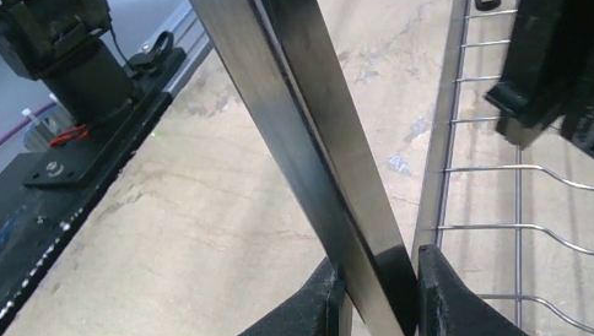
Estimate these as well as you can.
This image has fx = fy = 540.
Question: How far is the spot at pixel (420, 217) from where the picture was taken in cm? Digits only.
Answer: 31.5

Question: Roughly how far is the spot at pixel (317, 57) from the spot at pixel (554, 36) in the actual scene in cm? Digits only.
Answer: 5.9

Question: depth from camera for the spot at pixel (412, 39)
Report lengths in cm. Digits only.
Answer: 46.6

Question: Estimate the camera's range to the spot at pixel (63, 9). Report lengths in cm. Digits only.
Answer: 46.7

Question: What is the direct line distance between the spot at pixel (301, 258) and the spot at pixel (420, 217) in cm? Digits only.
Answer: 7.7

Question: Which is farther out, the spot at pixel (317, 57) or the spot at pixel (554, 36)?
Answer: spot at pixel (554, 36)

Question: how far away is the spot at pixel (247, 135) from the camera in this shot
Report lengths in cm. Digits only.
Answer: 45.2

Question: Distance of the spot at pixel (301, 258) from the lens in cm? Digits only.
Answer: 33.0

